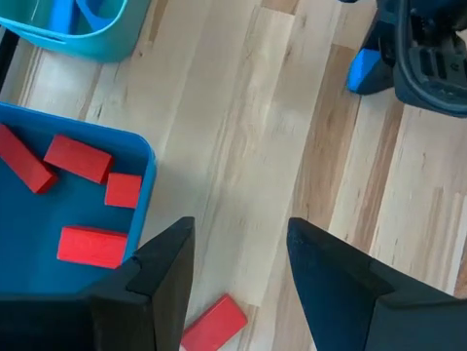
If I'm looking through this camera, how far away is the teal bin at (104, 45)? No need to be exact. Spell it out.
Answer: Twenty-seven centimetres
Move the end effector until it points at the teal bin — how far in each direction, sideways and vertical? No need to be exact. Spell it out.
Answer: Left by eleven centimetres, then up by seven centimetres
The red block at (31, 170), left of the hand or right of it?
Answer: Left
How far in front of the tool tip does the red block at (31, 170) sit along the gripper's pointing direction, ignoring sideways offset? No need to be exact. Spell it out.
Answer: Eighteen centimetres
